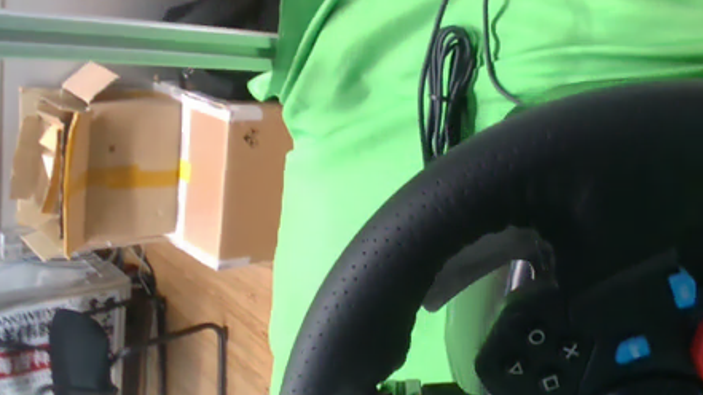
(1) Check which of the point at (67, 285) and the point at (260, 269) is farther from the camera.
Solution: point at (67, 285)
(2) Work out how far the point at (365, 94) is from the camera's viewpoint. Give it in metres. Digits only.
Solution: 0.59
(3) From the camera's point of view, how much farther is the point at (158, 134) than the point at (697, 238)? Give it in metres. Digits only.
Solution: 1.60
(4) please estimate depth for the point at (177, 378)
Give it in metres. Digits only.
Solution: 3.18
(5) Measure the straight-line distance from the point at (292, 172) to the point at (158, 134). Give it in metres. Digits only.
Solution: 1.22
